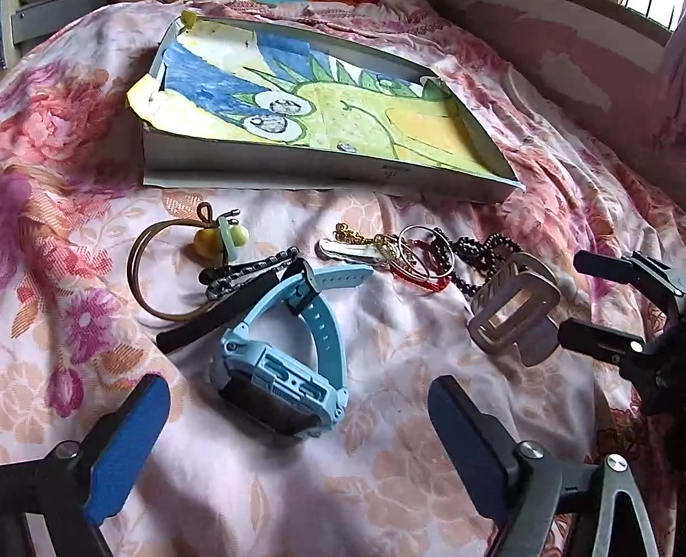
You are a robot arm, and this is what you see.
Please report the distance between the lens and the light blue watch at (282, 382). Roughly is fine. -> around 11 cm
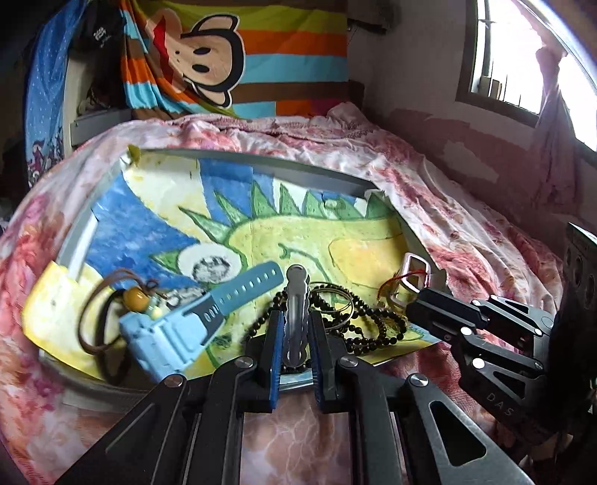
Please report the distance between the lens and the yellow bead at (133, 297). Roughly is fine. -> around 12 cm
